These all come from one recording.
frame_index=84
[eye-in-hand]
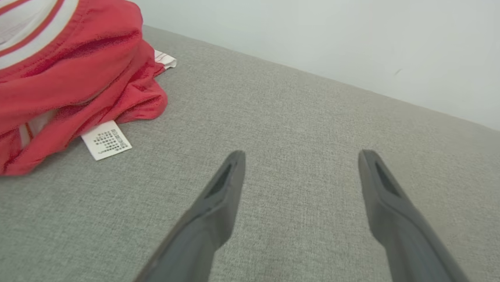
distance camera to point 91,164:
22.6 centimetres.
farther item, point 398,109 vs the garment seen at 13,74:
Point 398,109.
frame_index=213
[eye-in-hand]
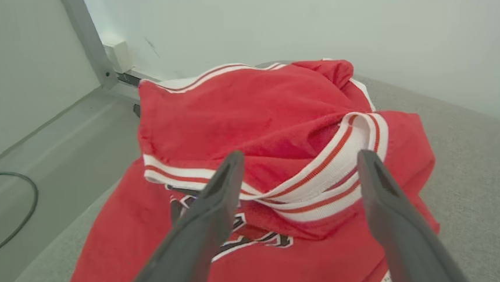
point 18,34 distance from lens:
68.6 centimetres.
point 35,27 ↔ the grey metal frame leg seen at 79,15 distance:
9.8 centimetres.
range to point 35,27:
70.2 centimetres.
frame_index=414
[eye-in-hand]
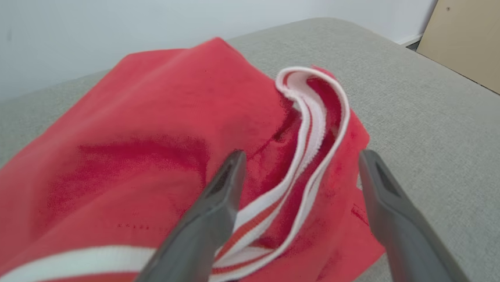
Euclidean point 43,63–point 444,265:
50.4 centimetres.
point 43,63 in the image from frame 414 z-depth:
42.4 centimetres.
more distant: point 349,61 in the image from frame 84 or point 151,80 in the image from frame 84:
Point 349,61 in the image from frame 84.
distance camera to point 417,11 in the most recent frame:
97.8 centimetres.
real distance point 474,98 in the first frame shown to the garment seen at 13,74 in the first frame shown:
75.3 centimetres.
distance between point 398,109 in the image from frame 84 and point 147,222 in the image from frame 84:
36.9 centimetres.
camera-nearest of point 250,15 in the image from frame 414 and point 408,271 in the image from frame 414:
Point 408,271 in the image from frame 414.
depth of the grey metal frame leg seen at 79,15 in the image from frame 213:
75.3 centimetres.
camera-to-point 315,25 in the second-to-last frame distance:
53.9 centimetres.
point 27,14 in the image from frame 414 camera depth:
38.3 centimetres.
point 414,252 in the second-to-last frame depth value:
6.2 centimetres.
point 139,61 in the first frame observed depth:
27.8 centimetres.
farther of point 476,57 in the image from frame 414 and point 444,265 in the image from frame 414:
Point 476,57 in the image from frame 414.
